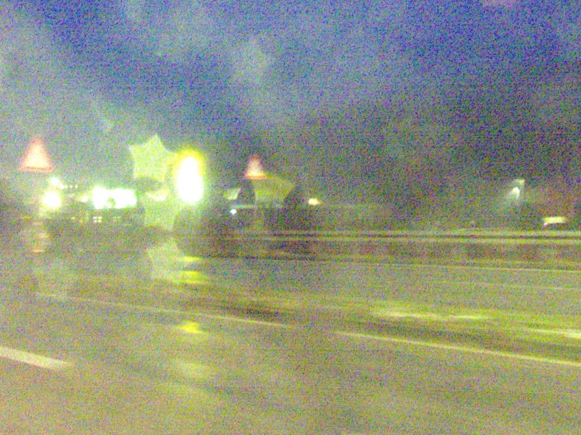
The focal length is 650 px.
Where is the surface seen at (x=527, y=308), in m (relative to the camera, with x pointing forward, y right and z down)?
(9.04, 3.05, 1.15)

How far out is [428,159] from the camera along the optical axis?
43208mm

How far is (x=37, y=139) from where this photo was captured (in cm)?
1280

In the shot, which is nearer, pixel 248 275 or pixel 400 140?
pixel 248 275

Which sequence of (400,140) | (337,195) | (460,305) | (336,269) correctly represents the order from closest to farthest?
(460,305), (336,269), (400,140), (337,195)

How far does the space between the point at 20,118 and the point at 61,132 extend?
87 cm

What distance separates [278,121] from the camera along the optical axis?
64.3ft

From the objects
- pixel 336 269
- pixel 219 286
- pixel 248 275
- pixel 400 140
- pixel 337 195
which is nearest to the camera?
pixel 219 286

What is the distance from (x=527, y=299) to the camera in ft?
32.8

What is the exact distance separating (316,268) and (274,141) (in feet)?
17.2

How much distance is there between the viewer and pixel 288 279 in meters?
13.0

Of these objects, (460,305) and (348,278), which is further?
(348,278)

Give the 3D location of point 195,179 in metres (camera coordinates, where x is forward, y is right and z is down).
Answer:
(74.62, -11.23, -4.24)

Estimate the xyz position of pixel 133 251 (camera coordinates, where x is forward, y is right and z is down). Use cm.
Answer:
(2266, -562, 117)

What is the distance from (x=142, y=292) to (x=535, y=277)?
7.26m

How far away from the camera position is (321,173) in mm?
65880

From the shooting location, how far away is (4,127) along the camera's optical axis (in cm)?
1242

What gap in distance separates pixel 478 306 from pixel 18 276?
9.98 m

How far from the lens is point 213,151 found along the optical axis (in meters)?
19.7

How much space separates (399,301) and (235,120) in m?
11.9

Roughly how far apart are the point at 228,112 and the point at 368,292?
10.0 m

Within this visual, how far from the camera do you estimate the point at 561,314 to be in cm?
876
